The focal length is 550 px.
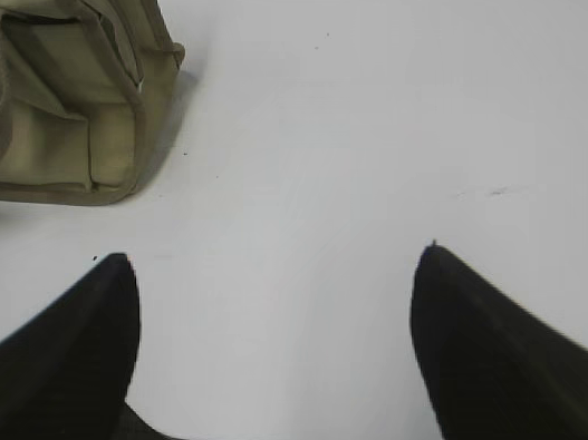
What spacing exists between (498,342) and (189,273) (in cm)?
29.9

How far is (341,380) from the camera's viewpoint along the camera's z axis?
324 mm

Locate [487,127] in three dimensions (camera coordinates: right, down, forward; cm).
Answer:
(14.7, -7.1, 41.8)

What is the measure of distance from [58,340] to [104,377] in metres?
0.02

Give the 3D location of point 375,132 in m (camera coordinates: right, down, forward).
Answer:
(0.063, -0.068, 0.422)

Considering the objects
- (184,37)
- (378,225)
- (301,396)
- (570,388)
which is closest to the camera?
(570,388)

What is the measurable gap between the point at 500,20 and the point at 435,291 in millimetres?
446

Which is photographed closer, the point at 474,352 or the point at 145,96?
the point at 474,352

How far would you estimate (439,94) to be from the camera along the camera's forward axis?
43.8 centimetres

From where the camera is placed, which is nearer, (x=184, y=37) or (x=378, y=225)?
(x=378, y=225)

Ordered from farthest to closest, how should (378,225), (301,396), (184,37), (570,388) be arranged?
(184,37)
(378,225)
(301,396)
(570,388)

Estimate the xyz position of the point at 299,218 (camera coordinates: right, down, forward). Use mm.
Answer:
(4, -1, 383)

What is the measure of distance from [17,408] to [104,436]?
3.7cm

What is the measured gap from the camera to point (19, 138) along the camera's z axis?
1.131 feet

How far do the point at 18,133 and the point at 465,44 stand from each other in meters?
0.36

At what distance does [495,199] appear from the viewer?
0.38m

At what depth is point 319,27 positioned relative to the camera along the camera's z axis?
1.605 feet

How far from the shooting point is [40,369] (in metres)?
0.08

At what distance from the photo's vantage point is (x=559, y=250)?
36.2cm

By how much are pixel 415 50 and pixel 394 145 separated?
0.11m

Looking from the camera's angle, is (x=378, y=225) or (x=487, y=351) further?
(x=378, y=225)

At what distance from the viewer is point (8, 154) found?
0.35 meters

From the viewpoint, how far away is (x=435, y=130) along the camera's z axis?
41.8cm
